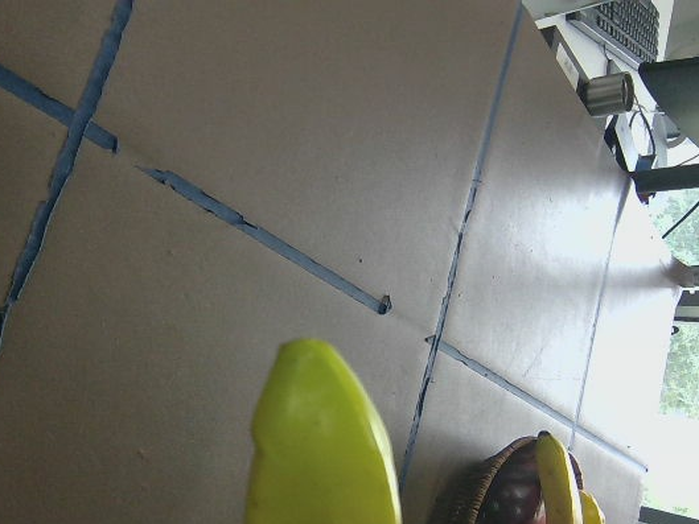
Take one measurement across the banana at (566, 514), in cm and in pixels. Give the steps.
Physical span ≈ 3.7 cm
Edges: (546, 516), (581, 514)
Apparent span = √((581 - 546)² + (516 - 514)²) = 35 px
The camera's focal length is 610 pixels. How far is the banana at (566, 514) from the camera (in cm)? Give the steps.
Distance from the camera = focal length · physical span / apparent span = 610 · 3.7 / 35 = 64.5 cm
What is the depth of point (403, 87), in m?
0.535
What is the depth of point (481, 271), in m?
0.653
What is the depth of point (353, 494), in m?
0.131
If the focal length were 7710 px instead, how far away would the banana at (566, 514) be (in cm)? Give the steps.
Distance from the camera = focal length · physical span / apparent span = 7710 · 3.7 / 35 = 815.1 cm
